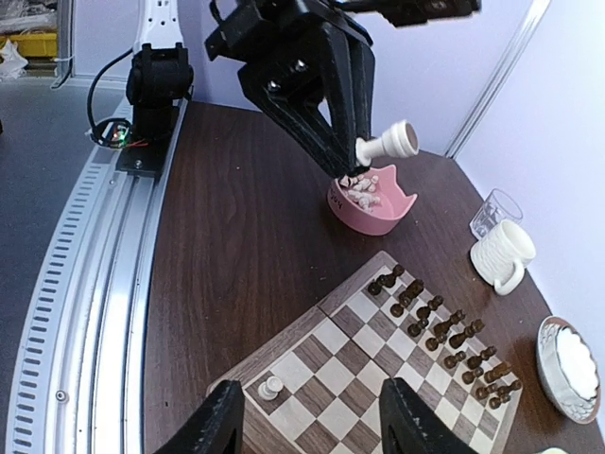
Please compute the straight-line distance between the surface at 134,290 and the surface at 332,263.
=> about 24.3 centimetres
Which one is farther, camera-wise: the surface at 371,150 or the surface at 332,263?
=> the surface at 332,263
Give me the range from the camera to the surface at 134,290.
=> about 29.3 centimetres
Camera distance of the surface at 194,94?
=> about 62.1 centimetres
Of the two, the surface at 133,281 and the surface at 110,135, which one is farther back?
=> the surface at 110,135
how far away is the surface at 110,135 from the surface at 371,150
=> about 44.9 centimetres
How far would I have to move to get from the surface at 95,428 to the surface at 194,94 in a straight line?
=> about 62.6 centimetres
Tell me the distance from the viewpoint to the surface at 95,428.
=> about 19.0 centimetres
